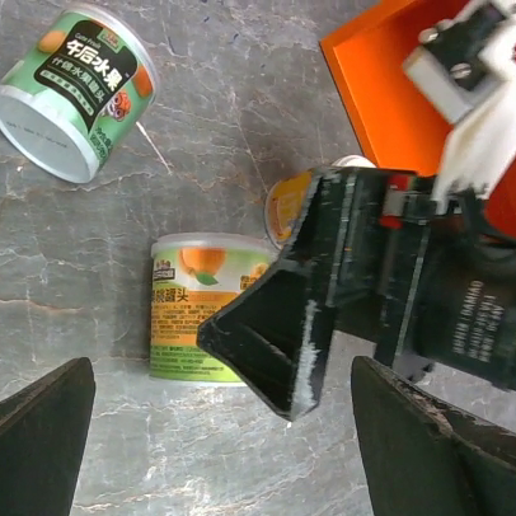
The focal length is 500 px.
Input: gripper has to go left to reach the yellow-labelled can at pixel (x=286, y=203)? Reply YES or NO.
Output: NO
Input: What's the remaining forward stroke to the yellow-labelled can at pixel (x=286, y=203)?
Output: 8.5 in
